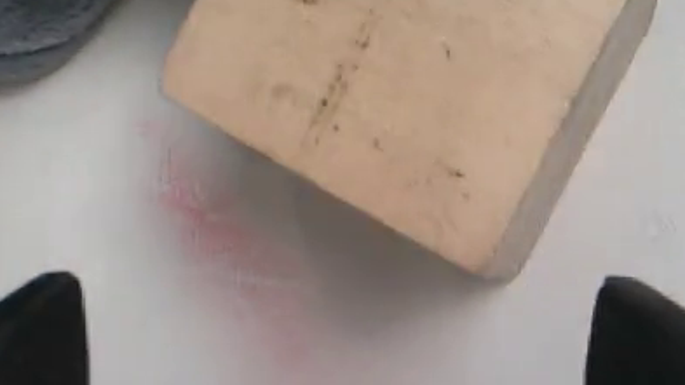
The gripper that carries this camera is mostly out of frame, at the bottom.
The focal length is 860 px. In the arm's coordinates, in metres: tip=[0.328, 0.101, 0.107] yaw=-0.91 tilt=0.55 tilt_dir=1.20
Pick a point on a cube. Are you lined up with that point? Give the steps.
Cube: at (413, 37)
Spot straight below the gripper: (457, 311)
Error right in the picture: about 0.003 m
Error up in the picture: about 0.059 m
Picture right, in the arm's axes = (cos(yaw), sin(yaw)) = (cos(-0.91), sin(-0.91)) = (0.614, -0.790)
Picture up, in the arm's axes = (-sin(yaw), cos(yaw)) = (0.790, 0.614)
Move = error right * picture right + error up * picture up = 0.003 * (0.614, -0.790) + 0.059 * (0.790, 0.614) = (0.048, 0.034) m
Target = tip + move = (0.328, 0.101) + (0.048, 0.034) = (0.376, 0.135) m
Length of the move = sqrt(0.048^2 + 0.034^2) = 0.059 m
Lined up (within 0.02 m)? 0.059 >= 0.02, so no
